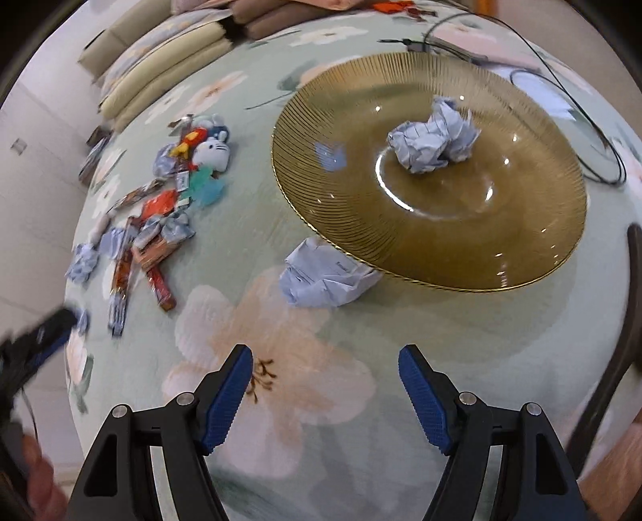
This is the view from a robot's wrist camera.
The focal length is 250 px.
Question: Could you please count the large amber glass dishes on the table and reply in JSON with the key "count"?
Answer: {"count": 1}

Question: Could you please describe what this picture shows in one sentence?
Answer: An open black gripper with blue pads faces a floral-covered table holding a large amber glass dish, crumpled pieces of paper, and a pile of small wrapped items and colourful trinkets.

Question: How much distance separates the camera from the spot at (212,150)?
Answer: Roughly 25.4 cm.

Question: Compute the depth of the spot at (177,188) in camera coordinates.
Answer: Roughly 26.5 cm.

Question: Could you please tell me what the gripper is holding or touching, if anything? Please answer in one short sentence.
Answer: The gripper is not holding anything; its jaws are open and empty.

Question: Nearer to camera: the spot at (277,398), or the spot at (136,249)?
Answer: The spot at (277,398).

